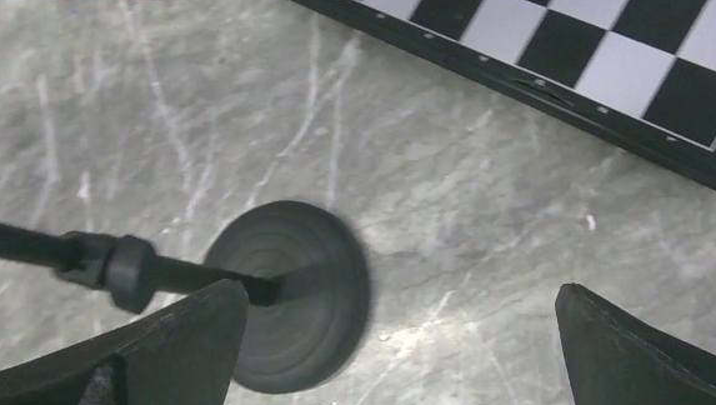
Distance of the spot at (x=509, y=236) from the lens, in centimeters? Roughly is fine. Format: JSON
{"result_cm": 29}
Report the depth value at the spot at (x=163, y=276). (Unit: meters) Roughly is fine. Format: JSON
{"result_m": 0.22}
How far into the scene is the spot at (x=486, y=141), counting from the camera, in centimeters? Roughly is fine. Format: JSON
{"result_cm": 30}
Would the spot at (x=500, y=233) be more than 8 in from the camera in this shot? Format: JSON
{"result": true}
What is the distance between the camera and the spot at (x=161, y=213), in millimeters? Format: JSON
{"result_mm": 397}
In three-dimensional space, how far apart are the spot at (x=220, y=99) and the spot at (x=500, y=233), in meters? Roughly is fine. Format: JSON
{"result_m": 0.22}
